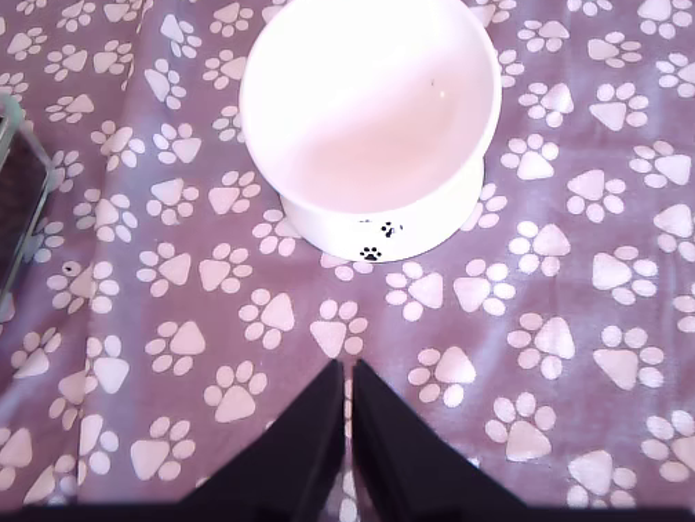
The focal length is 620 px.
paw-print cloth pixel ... 604,272
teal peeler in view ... false
